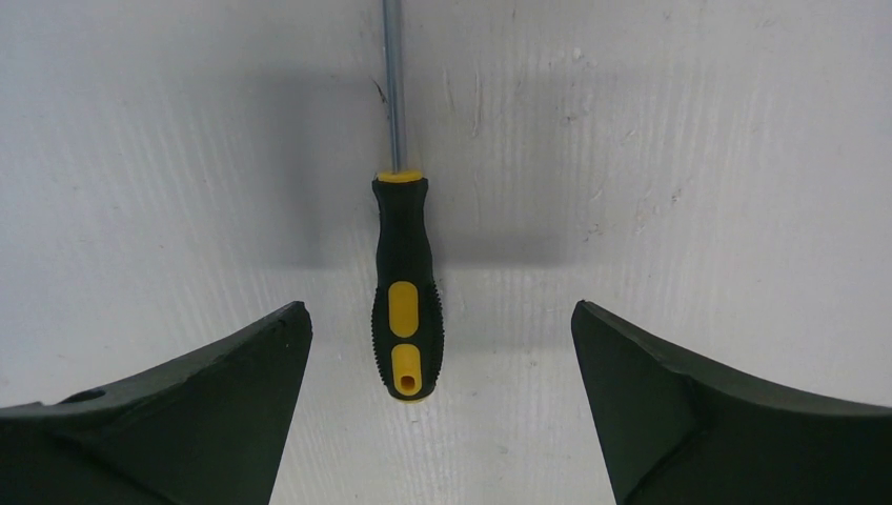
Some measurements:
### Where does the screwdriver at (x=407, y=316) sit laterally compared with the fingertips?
Approximately 11 millimetres to the left.

